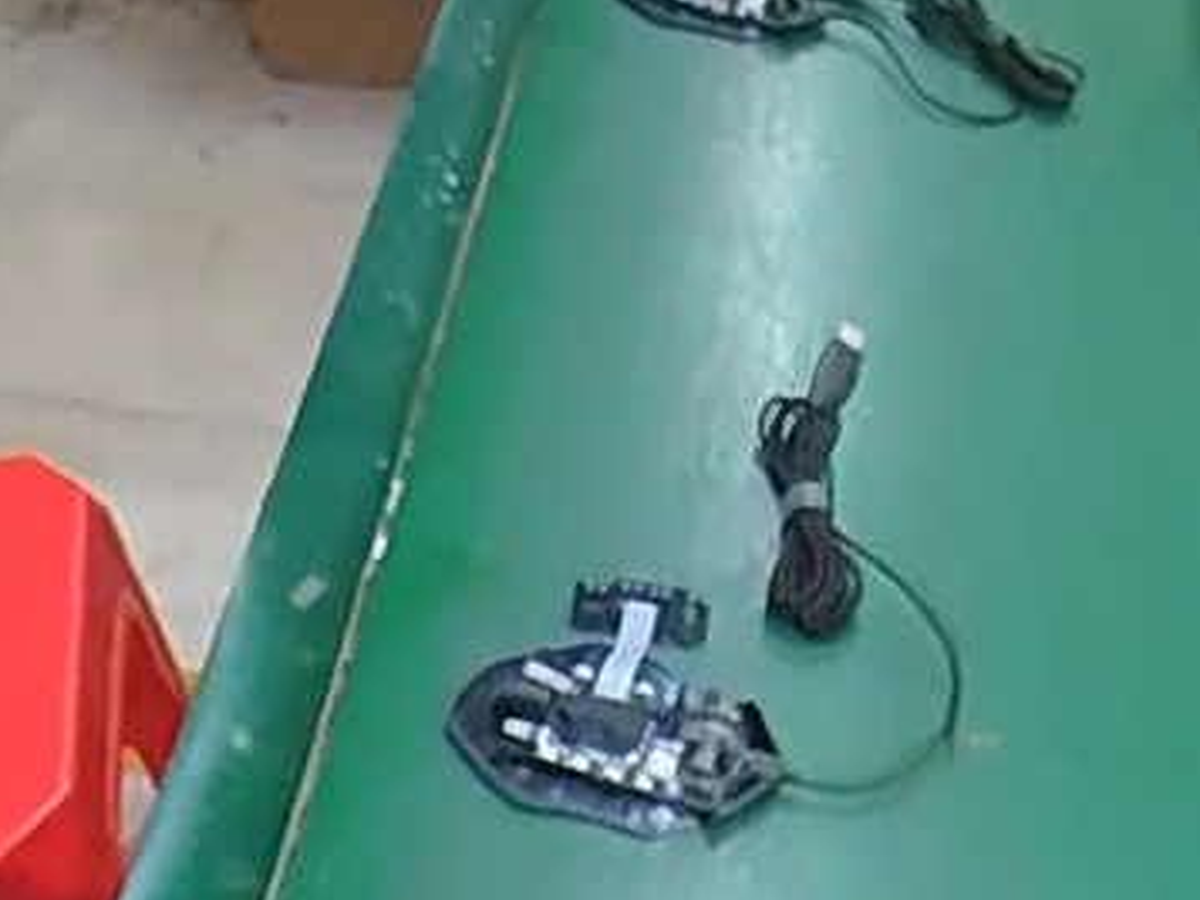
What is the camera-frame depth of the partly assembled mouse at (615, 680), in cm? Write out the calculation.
Opposite edges: (444, 735), (863, 332)
Physical span across the line of sight ≈ 22.8 cm
Span in pixels = √((863 − 444)² + (735 − 332)²) = 581 px
Focal length ≈ 1890 px
Distance = focal length × physical span / span in pixels = 1890 × 22.8 / 581 = 74.2 cm
